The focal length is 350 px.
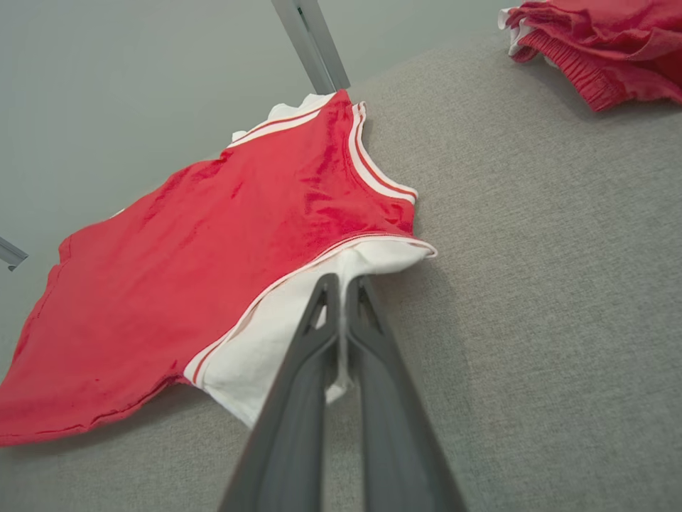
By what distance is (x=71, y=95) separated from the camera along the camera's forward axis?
651 millimetres

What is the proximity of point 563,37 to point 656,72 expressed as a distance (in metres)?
0.058

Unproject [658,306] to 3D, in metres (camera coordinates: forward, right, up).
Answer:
(0.160, 0.146, -0.023)

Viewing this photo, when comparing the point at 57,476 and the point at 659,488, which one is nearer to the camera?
the point at 659,488

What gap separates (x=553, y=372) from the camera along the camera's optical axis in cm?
16.2

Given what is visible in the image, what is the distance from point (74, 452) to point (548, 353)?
0.315 meters

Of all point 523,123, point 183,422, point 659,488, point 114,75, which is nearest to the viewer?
point 659,488

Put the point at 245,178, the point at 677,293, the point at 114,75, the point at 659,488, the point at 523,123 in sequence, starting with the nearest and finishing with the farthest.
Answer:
1. the point at 659,488
2. the point at 677,293
3. the point at 523,123
4. the point at 245,178
5. the point at 114,75

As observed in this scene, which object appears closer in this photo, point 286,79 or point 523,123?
point 523,123

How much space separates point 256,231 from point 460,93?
214 mm

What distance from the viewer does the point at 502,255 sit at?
0.200m

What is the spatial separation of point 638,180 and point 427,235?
11.9 cm

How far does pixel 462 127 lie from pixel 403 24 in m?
0.476

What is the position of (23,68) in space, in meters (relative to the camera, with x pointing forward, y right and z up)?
(0.608, -0.599, 0.354)

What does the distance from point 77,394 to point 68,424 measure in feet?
0.066

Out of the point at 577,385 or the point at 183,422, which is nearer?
the point at 577,385

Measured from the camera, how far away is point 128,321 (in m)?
0.273

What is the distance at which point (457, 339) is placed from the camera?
18.5 centimetres

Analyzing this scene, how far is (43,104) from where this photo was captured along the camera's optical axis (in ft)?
2.151

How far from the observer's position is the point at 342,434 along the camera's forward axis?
7.04 inches

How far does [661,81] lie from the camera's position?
0.659 feet

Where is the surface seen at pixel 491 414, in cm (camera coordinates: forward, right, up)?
(16.2, 7.0, -7.4)

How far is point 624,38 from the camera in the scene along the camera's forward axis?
7.72 inches
